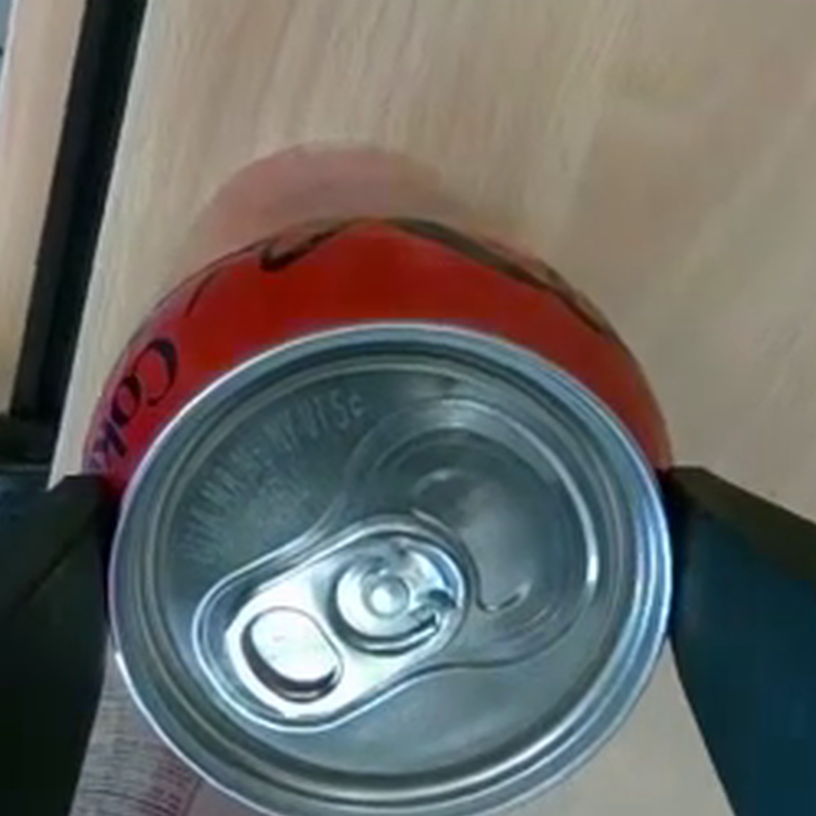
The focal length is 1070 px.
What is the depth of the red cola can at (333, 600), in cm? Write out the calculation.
True size ≈ 6.0 cm
Opposite edges: (220, 785), (542, 263)
Apparent size = √((542 − 220)² + (785 − 263)²) = 613 px
Depth = focal length × true size ÷ apparent size = 1070 × 6.0 ÷ 613 = 10.5 cm
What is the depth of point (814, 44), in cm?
19.1
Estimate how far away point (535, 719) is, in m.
0.102
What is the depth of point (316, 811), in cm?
10.4
